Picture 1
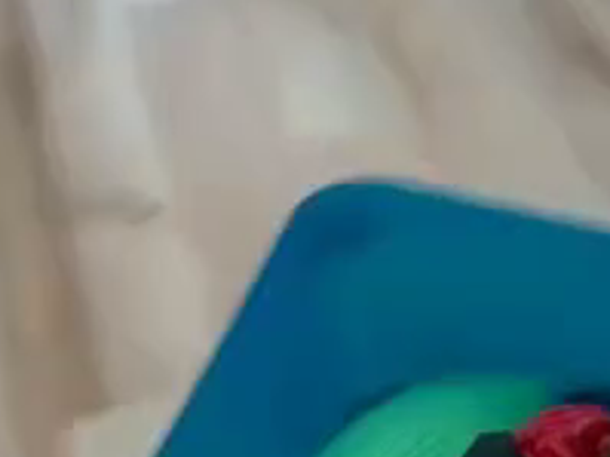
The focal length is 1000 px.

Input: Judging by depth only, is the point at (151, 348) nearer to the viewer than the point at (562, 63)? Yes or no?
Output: yes
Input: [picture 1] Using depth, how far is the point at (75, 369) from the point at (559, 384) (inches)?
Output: Somewhere around 5.4 inches.
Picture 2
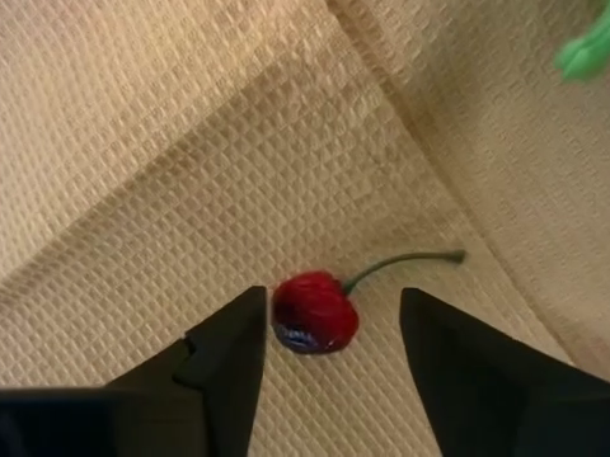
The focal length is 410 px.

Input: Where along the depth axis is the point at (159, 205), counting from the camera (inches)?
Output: I'd say 4.8 inches.
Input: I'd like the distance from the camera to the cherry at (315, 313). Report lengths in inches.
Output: Somewhere near 4.6 inches.
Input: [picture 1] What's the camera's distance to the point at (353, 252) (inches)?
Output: It's about 9.8 inches away.
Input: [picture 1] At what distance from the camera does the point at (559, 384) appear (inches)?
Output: Maybe 9.6 inches.
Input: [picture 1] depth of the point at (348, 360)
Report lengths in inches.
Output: It's about 10.3 inches away.
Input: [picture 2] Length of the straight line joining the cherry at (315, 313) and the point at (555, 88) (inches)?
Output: Roughly 3.4 inches in a straight line.
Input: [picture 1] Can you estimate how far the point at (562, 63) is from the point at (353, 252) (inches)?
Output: It comes to 7.0 inches.
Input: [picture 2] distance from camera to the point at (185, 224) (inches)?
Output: The camera is 4.9 inches from the point at (185, 224).
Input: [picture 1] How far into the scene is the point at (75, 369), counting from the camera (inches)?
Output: The camera is 11.6 inches from the point at (75, 369).
